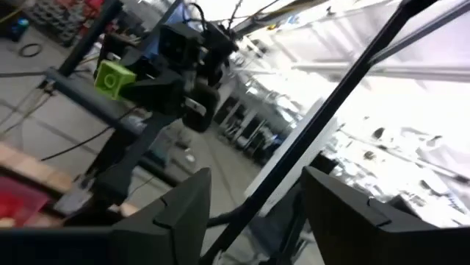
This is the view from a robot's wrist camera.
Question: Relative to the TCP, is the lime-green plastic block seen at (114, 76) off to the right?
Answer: no

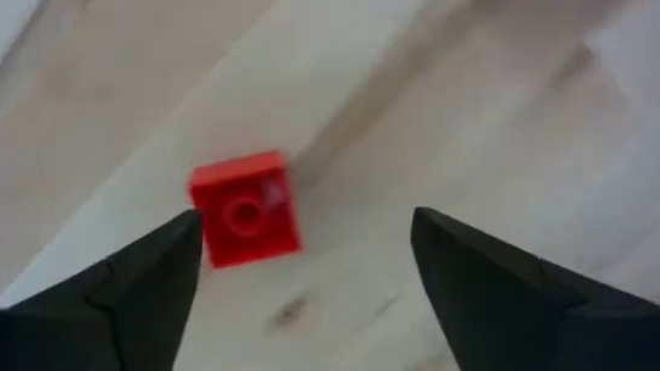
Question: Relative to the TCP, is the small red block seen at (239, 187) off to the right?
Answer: no

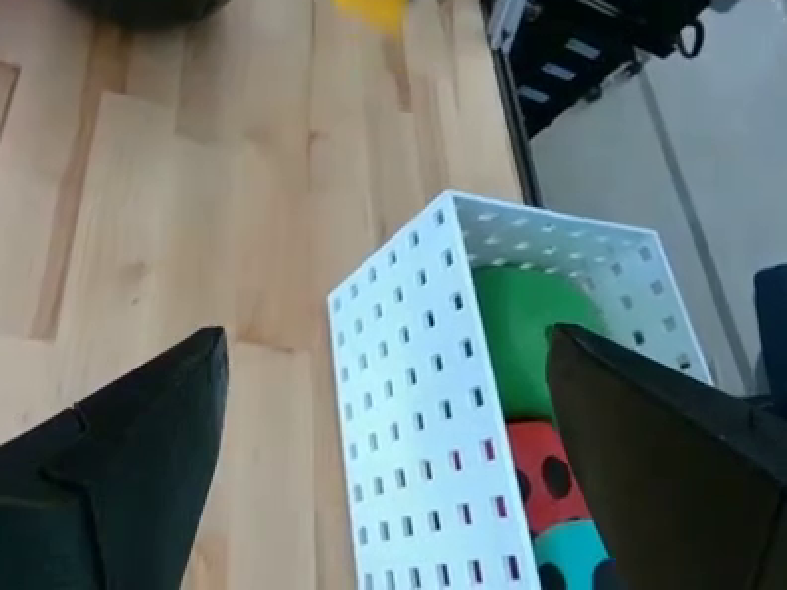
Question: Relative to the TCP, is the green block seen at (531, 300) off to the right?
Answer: yes

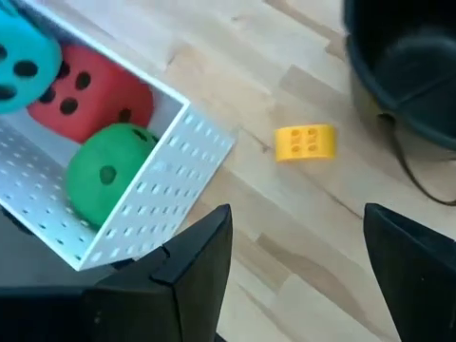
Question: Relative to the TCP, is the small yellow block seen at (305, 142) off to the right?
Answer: yes

